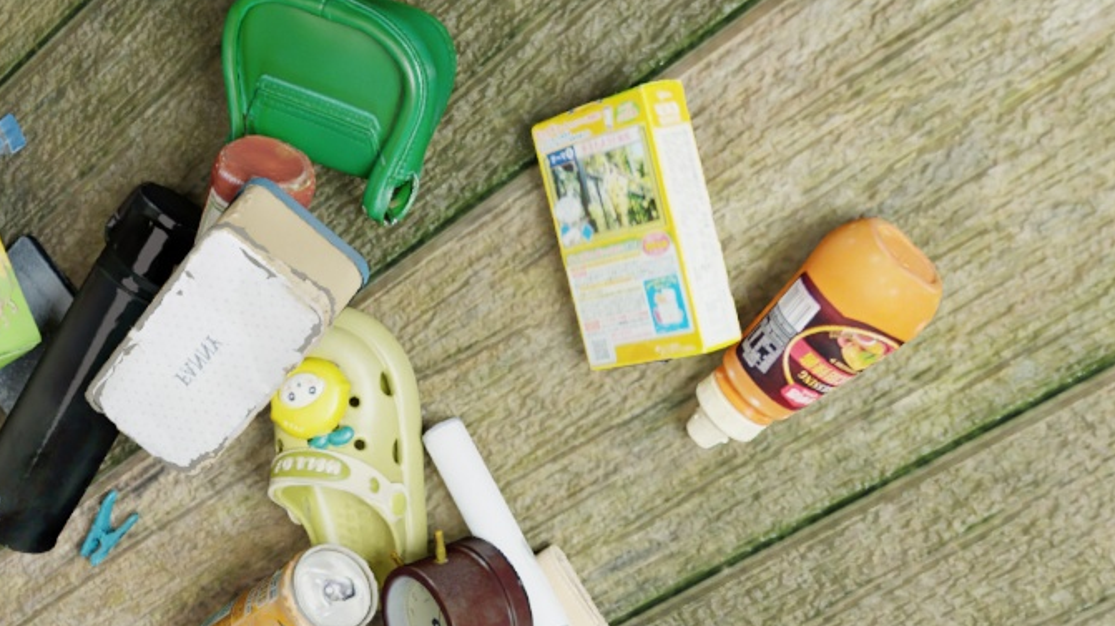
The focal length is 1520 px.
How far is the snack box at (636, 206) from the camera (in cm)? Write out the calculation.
Endpoints: (605, 99), (666, 360)
Real size ≈ 14.2 cm
Apparent size = √((666 - 605)² + (360 - 99)²) = 268 px
Distance = focal length × real size / apparent size = 1520 × 14.2 / 268 = 80.5 cm
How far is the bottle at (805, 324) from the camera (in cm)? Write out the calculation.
Endpoints: (895, 226), (702, 447)
Real size ≈ 15.2 cm
Apparent size = √((895 - 702)² + (447 - 226)²) = 293 px
Distance = focal length × real size / apparent size = 1520 × 15.2 / 293 = 78.9 cm
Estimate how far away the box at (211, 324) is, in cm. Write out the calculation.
Endpoints: (315, 217), (133, 442)
Real size ≈ 15.9 cm
Apparent size = √((315 - 133)² + (442 - 217)²) = 289 px
Distance = focal length × real size / apparent size = 1520 × 15.9 / 289 = 83.6 cm
